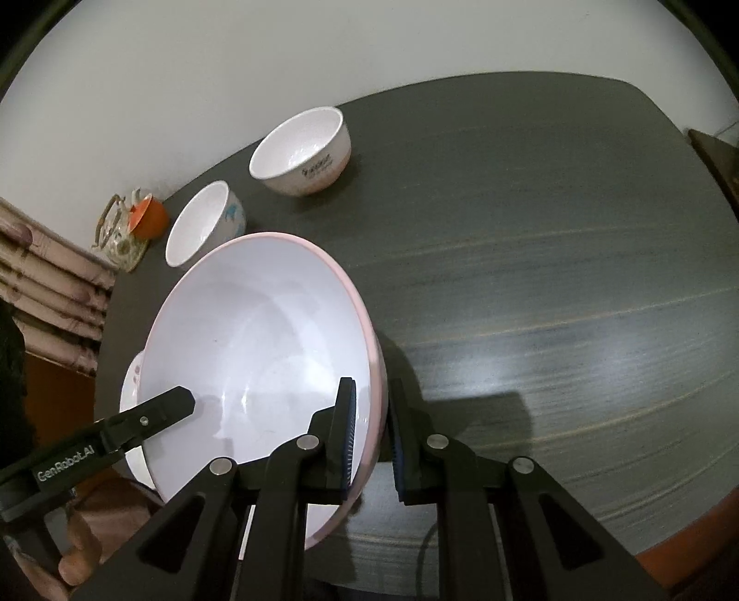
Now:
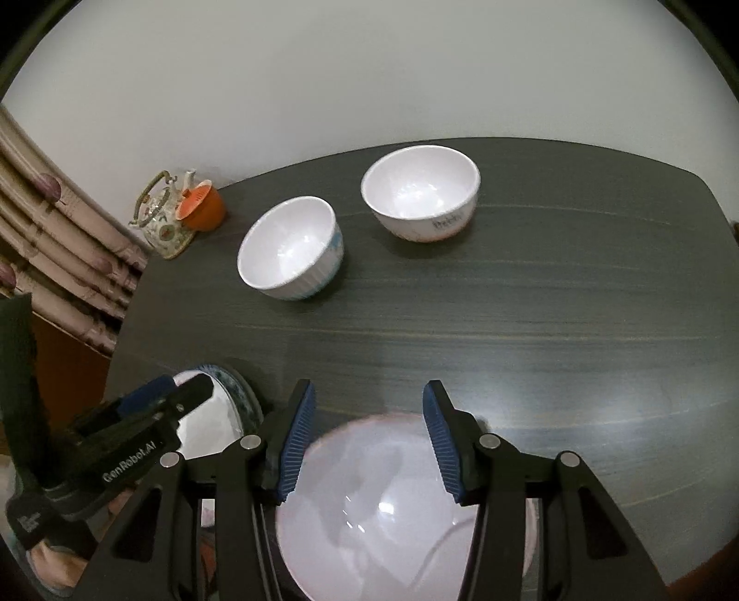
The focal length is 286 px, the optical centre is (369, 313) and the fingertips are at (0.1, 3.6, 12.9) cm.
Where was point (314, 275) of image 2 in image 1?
[216, 243]
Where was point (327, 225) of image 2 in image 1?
[223, 201]
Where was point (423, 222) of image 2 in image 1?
[292, 174]
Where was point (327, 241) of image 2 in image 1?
[221, 213]
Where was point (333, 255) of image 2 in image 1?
[231, 223]
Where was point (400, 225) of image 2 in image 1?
[277, 183]
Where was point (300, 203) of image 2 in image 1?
[210, 190]
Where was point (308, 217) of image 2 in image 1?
[218, 199]
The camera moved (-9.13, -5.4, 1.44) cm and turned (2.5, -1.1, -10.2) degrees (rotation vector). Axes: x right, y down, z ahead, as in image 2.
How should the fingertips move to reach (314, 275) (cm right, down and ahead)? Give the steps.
Match in image 1: (216, 243)
Lens distortion: too large to triangulate
Depth ≈ 26.0 cm
Right of the camera = (x − centre x) × depth / focal length = (314 − 369) × 26.0 / 286 = -5.0 cm
Down from the camera = (y − centre y) × depth / focal length = (275 − 313) × 26.0 / 286 = -3.5 cm
From the fingertips = (right, down, depth) − fingertips = (-5.0, -3.5, 26.0) − (0.1, 3.6, 12.9) = (-5.1, -7.1, 13.1) cm
Between the fingers? no
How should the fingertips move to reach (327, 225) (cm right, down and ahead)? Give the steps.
Match in image 1: (223, 201)
Lens distortion: too large to triangulate
Depth ≈ 28.8 cm
Right of the camera ≈ -4.5 cm
Down from the camera ≈ -9.1 cm
From the fingertips = (right, down, depth) − fingertips = (-4.5, -9.1, 28.8) − (0.1, 3.6, 12.9) = (-4.6, -12.7, 15.9) cm
Between the fingers? no
